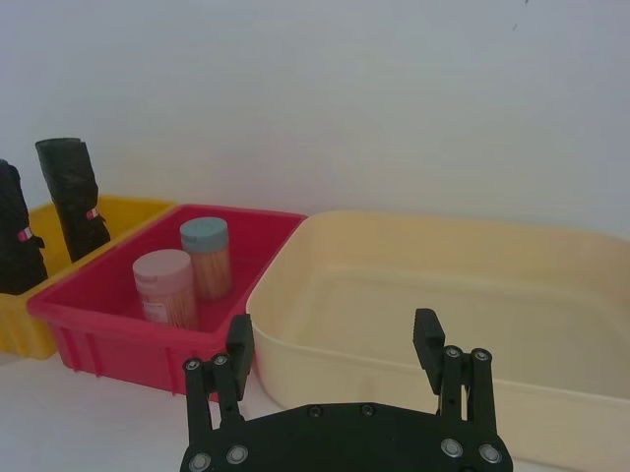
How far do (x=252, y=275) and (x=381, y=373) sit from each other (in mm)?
272

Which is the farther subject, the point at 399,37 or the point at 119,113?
the point at 119,113

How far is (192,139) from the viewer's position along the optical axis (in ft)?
1.807

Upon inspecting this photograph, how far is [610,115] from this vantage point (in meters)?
0.420

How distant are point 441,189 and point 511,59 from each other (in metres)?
0.163

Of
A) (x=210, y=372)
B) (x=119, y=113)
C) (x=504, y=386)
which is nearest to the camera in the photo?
(x=210, y=372)

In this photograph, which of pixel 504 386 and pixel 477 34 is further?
pixel 477 34

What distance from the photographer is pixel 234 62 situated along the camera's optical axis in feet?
1.617

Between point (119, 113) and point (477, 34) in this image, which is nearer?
point (477, 34)

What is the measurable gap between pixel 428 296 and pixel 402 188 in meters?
0.148

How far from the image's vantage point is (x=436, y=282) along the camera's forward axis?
18.46 inches

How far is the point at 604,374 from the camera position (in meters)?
0.336

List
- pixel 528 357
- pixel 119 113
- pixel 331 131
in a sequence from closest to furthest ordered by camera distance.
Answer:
pixel 528 357, pixel 331 131, pixel 119 113

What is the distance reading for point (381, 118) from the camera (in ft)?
1.570

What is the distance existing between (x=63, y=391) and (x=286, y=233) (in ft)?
0.902

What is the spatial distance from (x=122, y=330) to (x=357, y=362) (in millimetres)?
175

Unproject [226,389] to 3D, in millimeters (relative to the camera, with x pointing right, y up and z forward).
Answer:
(-31, -54, 134)

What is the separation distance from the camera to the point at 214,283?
0.425 metres

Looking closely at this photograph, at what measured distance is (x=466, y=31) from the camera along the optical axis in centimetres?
42.0

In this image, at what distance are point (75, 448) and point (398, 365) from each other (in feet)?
0.777

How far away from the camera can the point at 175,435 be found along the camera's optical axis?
0.932 feet

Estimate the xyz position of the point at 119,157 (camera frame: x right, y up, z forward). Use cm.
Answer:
(-30.0, 11.9, 59.2)

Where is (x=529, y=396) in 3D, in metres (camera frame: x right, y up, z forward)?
(0.124, -0.094, 0.223)
